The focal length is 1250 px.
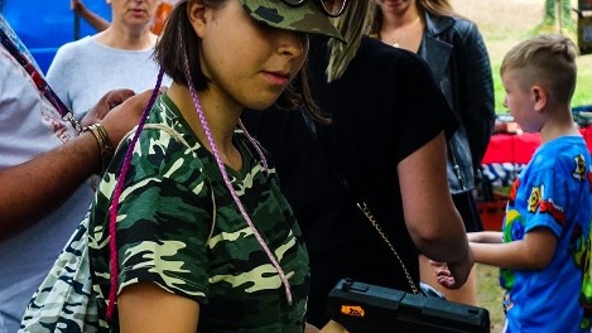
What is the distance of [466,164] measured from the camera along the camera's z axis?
4.91 metres

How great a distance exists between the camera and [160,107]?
194 cm

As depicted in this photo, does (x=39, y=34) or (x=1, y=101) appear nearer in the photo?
(x=1, y=101)

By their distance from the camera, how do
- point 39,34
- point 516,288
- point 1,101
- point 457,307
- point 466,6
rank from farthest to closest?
point 466,6 → point 39,34 → point 516,288 → point 1,101 → point 457,307

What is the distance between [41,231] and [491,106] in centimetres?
297

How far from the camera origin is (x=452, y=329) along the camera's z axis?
168 centimetres

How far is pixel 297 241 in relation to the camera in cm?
208

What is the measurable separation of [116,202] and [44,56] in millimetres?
10615

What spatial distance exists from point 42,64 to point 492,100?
7.58 meters

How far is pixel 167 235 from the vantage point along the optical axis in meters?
1.79

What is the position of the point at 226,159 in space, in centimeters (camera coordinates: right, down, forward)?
(-11, -1, 199)

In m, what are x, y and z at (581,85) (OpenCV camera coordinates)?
(4.94, -1.41, 21.46)

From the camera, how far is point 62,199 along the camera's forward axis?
2455mm

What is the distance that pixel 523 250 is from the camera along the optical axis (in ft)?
13.1

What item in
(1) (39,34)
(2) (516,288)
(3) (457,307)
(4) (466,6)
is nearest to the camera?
(3) (457,307)

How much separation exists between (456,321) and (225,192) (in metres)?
0.43

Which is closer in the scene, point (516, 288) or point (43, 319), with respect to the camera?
point (43, 319)

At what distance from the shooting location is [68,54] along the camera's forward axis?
5344 mm

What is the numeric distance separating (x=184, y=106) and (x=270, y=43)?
0.55 feet

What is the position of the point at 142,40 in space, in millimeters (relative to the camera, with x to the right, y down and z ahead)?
(-691, -564, 5658)

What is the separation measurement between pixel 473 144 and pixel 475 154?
0.22 ft

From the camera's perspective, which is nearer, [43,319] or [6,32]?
[43,319]

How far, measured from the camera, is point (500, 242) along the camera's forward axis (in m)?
4.15
